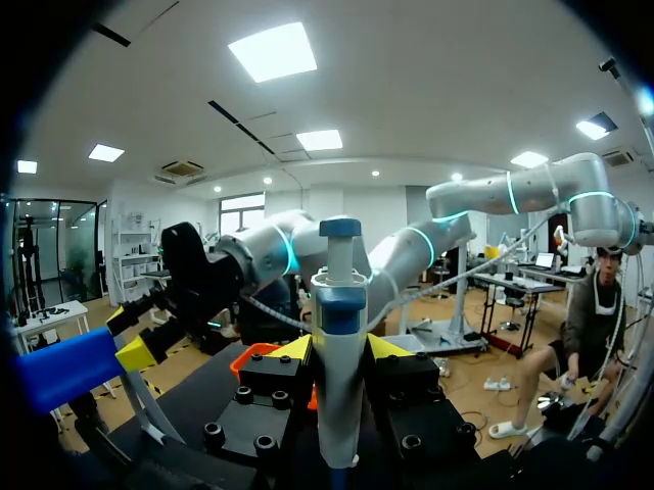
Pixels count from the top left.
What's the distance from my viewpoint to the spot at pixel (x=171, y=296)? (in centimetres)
20.1 centimetres
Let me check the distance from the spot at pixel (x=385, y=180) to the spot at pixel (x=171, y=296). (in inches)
200.2 inches
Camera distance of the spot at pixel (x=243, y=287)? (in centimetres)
26.0 centimetres
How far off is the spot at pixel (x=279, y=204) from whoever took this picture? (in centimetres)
550.5 centimetres
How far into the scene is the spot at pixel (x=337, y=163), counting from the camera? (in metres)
3.777 metres
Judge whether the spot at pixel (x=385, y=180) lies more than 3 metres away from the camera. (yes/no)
Yes
